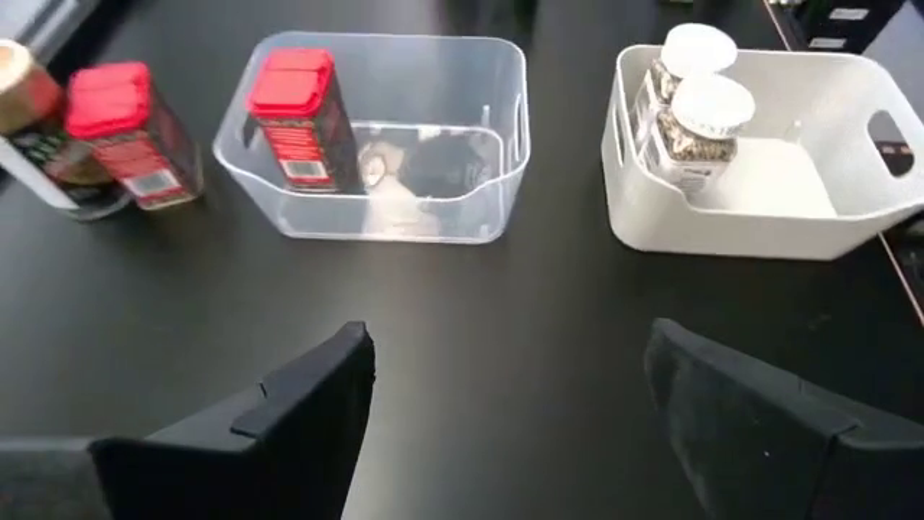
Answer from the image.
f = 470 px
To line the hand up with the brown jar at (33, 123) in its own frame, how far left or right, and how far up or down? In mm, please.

297 mm left / 41 mm up

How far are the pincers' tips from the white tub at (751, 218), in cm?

26.4 cm

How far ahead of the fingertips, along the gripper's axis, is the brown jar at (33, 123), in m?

0.223 m

